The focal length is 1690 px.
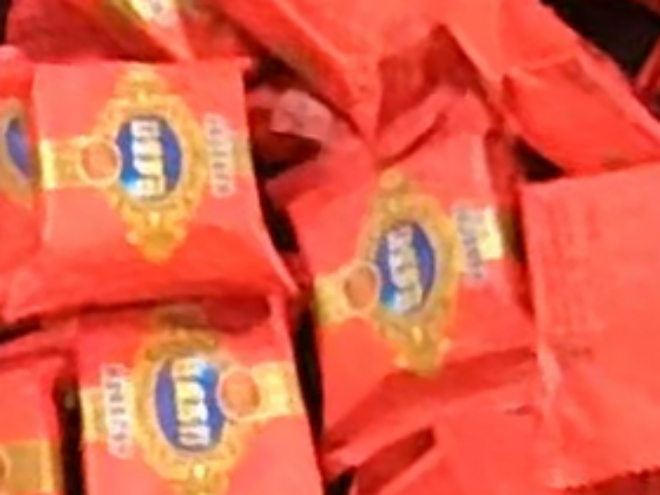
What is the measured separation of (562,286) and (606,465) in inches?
1.65

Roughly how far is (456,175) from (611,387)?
82 mm

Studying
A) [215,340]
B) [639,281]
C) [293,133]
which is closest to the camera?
[639,281]

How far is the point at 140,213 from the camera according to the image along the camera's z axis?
42.4cm

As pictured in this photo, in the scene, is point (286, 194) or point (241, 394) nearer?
point (241, 394)

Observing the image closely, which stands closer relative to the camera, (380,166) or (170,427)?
(170,427)

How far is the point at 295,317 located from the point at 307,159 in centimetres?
5.6

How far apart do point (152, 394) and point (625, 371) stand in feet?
0.385

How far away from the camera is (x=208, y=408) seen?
41.4 cm

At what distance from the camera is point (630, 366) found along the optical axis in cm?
37.4

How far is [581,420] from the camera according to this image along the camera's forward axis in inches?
14.72

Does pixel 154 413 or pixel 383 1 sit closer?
pixel 154 413

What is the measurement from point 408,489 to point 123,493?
0.224 feet

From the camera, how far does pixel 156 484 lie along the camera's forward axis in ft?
1.324

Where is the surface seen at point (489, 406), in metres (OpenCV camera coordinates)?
(0.038, 0.038, 0.401)

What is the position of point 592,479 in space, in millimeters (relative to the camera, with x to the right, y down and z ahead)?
(58, 51, 372)

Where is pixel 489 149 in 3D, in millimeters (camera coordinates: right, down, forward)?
(40, -25, 432)

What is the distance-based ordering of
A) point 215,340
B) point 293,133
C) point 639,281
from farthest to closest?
1. point 293,133
2. point 215,340
3. point 639,281

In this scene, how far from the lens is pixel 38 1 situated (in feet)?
1.646

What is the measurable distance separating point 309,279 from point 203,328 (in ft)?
0.104

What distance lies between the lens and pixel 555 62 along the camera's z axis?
0.409 metres

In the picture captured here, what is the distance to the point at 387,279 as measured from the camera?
1.392ft

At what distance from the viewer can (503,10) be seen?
44.0 cm
